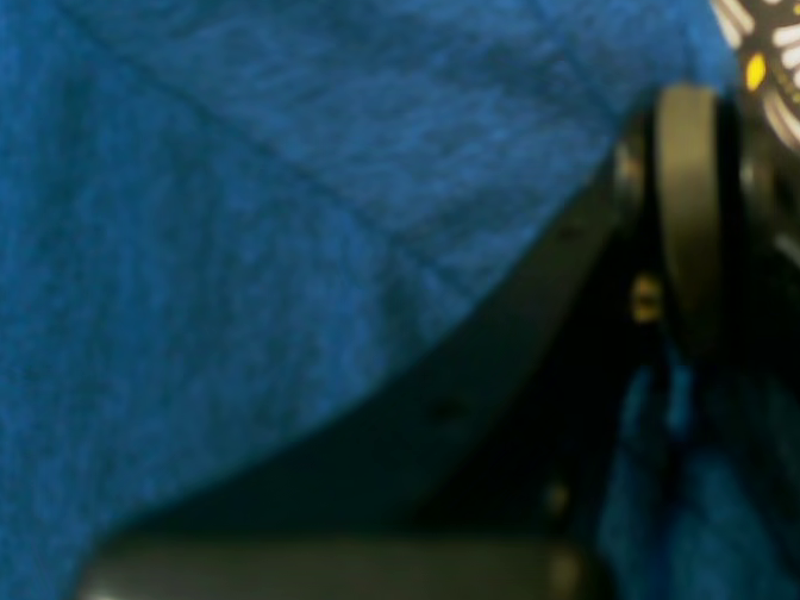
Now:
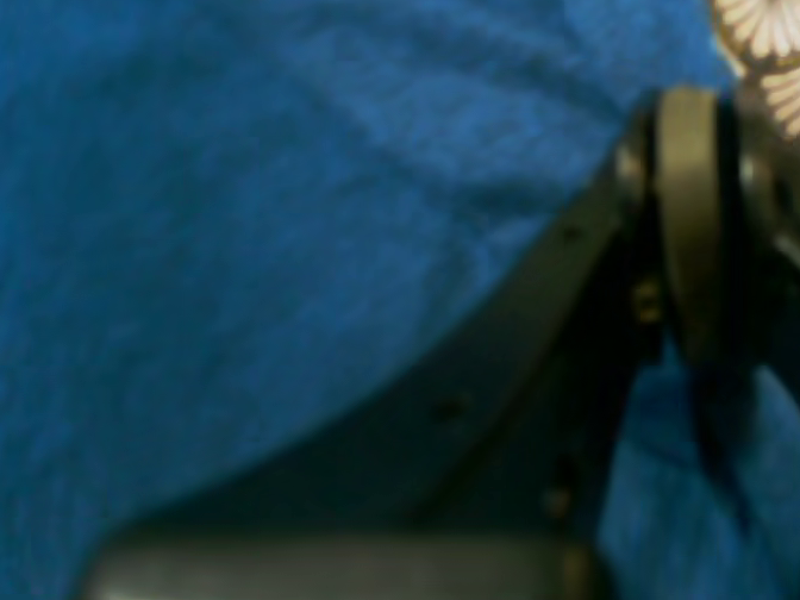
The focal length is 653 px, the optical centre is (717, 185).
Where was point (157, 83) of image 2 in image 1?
[37, 110]
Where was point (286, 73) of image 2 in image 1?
[177, 81]
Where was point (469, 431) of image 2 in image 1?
on the gripper
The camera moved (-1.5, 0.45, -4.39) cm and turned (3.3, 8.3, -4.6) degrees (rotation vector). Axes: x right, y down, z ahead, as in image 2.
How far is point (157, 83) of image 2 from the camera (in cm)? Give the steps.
Same point in image 1: (37, 110)
Lens distortion: too large to triangulate
Depth ~ 14.3 cm
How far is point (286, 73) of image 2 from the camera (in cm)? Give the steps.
Same point in image 1: (177, 81)
Lens distortion: small
With the camera's turn undone = (177, 81) rotated by (-3.3, -8.3, 4.6) degrees = (13, 54)
Parallax in x = 13 - 286 = -273 px
Pixels from centre = 13 - 717 = -704 px
Depth = (focal length * move right - pixels from centre * move ahead) / parallax = (653 * (-1.5) - (-704) * (-4.39)) / (-273) = (-979.5 - 3090.56) / (-273) = -4070.06 / (-273) = 14.9 cm
